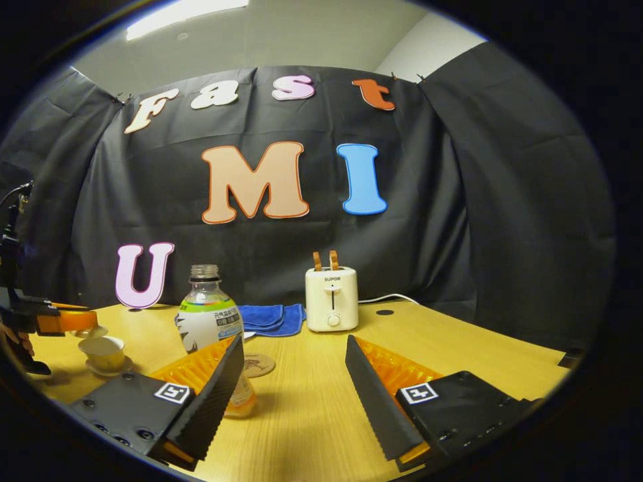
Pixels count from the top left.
Comparing the toaster at x=331, y=298 and the coaster at x=260, y=365, the smaller distance from the camera belongs to the coaster.
The 3D distance between the bottle at x=209, y=311 and the toaster at x=331, y=298 comes to 387 mm.
Seen from the camera, the surface at x=442, y=178 lies at a depth of 807 mm.
From where the picture was taken, the bottle at x=209, y=311 is about 150 mm away.
The surface at x=233, y=367 appears at a camera distance of 103 mm.
